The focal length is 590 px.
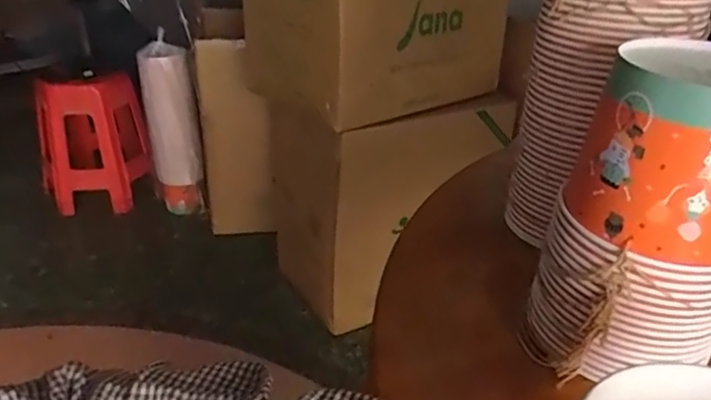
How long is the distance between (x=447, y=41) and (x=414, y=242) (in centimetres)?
85.9

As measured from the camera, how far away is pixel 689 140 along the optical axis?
0.41m

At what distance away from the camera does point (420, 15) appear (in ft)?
4.51

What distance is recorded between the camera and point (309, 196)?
6.043 ft

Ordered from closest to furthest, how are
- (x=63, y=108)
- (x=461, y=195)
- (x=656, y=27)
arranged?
(x=656, y=27) < (x=461, y=195) < (x=63, y=108)

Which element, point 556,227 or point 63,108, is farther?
point 63,108

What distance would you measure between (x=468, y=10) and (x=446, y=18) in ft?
0.22

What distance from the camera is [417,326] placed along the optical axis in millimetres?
610

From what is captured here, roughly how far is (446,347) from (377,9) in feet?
2.91

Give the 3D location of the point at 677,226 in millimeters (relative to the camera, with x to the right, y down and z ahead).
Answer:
(237, 20, 432)

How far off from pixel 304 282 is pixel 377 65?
92.3 centimetres

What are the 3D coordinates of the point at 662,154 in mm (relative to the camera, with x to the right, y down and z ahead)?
(220, -33, 423)

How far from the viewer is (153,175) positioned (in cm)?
215.4

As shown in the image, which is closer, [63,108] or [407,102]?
[407,102]

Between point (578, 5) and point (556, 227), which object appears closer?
point (556, 227)

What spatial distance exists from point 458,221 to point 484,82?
93.4 centimetres

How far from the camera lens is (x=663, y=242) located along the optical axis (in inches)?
17.35

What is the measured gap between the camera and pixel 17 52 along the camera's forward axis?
2.50 meters

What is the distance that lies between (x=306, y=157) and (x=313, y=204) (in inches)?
5.82

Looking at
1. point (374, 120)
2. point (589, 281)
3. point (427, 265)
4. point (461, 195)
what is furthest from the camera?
point (374, 120)

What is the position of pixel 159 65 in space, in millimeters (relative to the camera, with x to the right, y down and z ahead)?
(-681, -467, 2058)

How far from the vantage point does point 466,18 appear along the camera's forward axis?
4.787 feet

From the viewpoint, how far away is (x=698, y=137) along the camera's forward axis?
1.341ft
